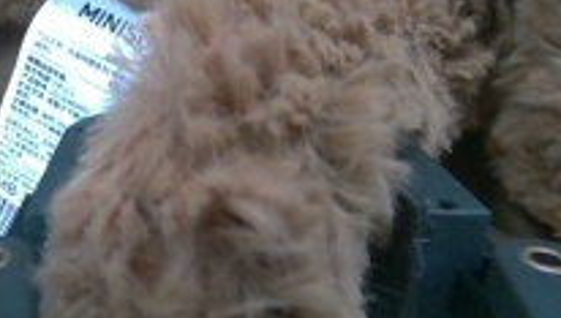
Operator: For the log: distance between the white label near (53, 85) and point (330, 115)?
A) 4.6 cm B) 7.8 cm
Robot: B
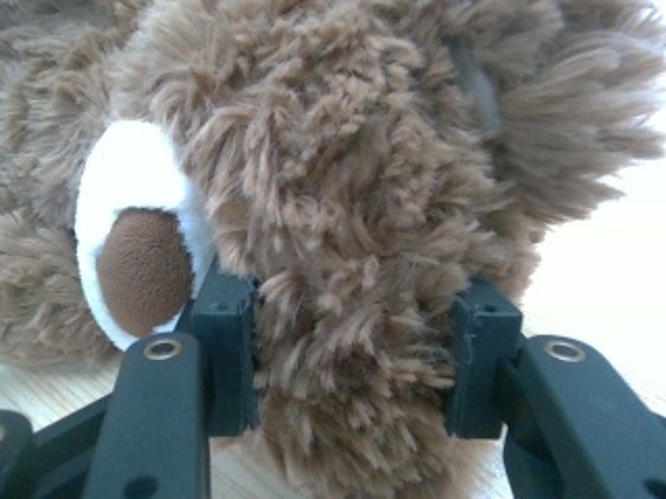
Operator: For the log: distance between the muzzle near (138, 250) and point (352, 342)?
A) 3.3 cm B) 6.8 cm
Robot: B
